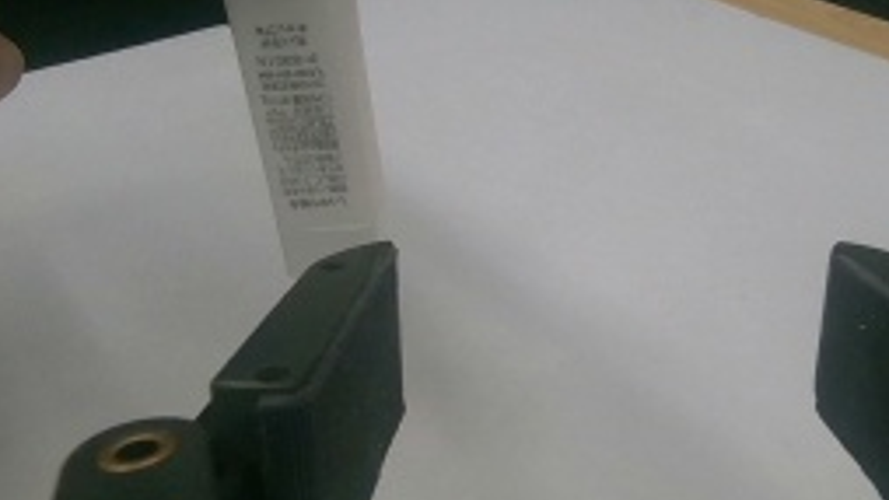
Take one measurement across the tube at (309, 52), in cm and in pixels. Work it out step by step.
Actual size ≈ 2.1 cm
Edge pixels: (241, 62), (358, 45)
Size in the image = √((358 - 241)² + (62 - 45)²) = 118 px
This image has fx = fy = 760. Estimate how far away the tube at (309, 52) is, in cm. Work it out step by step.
Distance from the camera = focal length × actual size / size in the image = 760 × 2.1 / 118 = 13.5 cm
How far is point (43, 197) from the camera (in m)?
0.307
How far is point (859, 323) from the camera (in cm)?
9.2
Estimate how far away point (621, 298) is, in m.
0.260
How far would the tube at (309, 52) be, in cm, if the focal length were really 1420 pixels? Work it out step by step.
Distance from the camera = focal length × actual size / size in the image = 1420 × 2.1 / 118 = 25.3 cm
